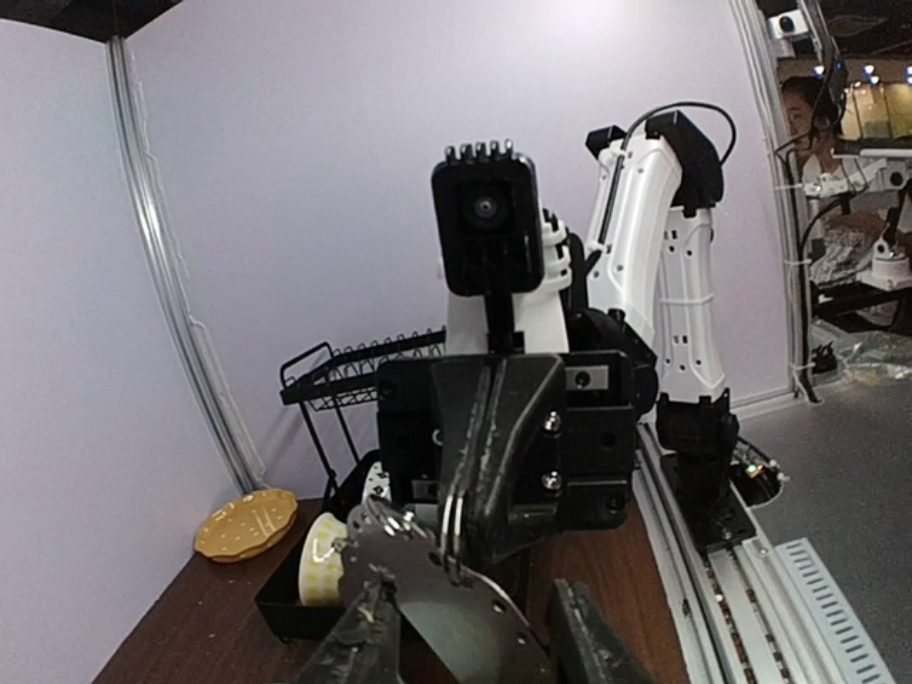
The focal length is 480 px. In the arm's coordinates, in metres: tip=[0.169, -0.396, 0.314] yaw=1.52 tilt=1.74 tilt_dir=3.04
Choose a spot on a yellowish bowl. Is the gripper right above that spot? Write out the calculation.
Yellowish bowl: at (325, 559)
Going straight down, the gripper lands at: (485, 629)
Gap right in the picture: about -0.213 m
Gap up in the picture: about 0.300 m
Picture right, in the arm's axes = (cos(yaw), sin(yaw)) = (cos(1.52), sin(1.52)) = (0.051, 0.999)
Picture up, in the arm's axes = (-sin(yaw), cos(yaw)) = (-0.999, 0.051)
Move = gap right * picture right + gap up * picture up = -0.213 * (0.051, 0.999) + 0.300 * (-0.999, 0.051) = (-0.311, -0.197) m
New position = tip + move = (0.169, -0.396) + (-0.311, -0.197) = (-0.142, -0.593) m
Distance to move = sqrt((-0.311)^2 + (-0.197)^2) = 0.368 m
Lined up (within 0.02 m)? 0.368 >= 0.02, so no
